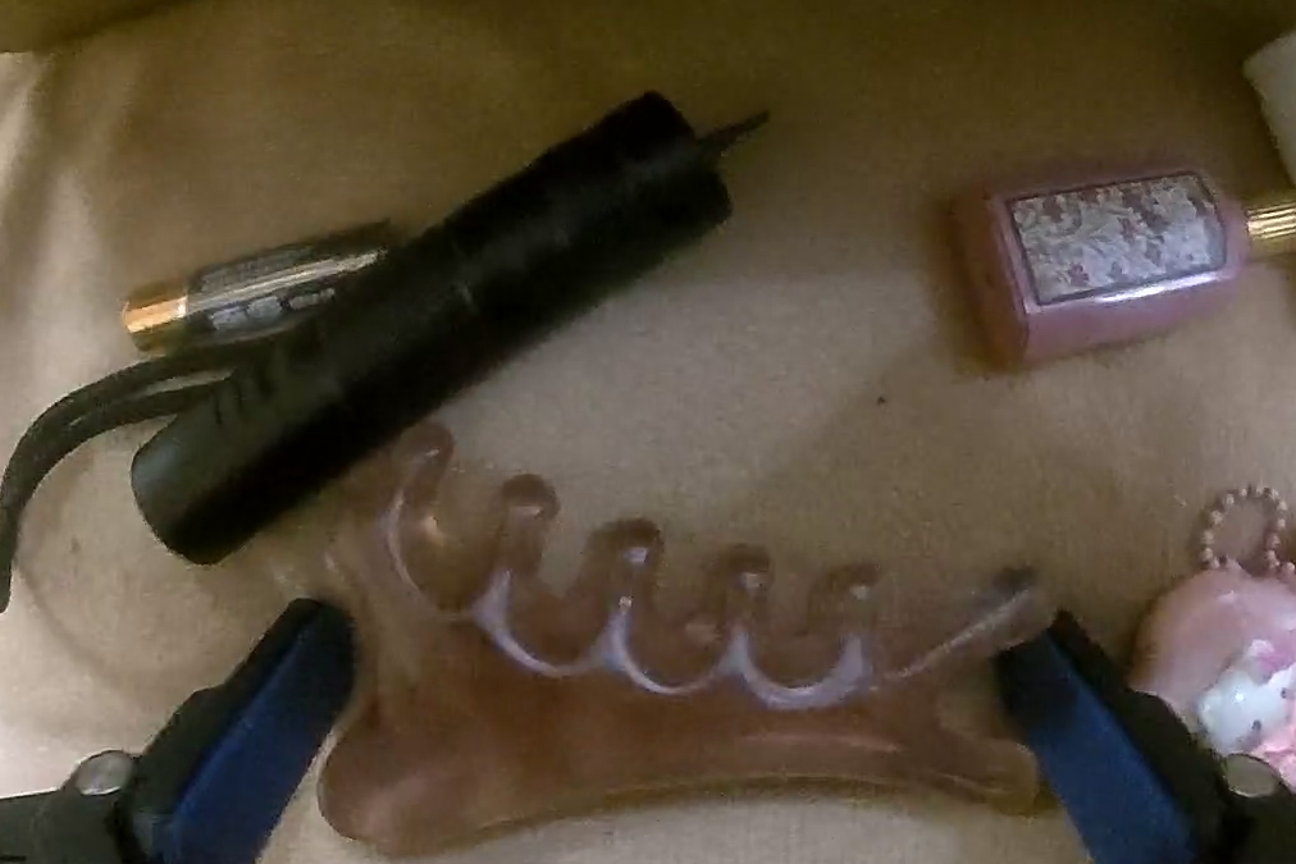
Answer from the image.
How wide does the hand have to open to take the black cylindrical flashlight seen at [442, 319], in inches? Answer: It's about 0.7 in across.
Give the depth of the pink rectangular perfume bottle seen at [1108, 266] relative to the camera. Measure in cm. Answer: 9.1 cm.
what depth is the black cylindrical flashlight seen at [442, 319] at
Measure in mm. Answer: Around 89 mm.
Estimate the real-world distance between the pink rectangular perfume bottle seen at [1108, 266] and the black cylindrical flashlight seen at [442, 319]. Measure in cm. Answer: They're about 8.3 cm apart.
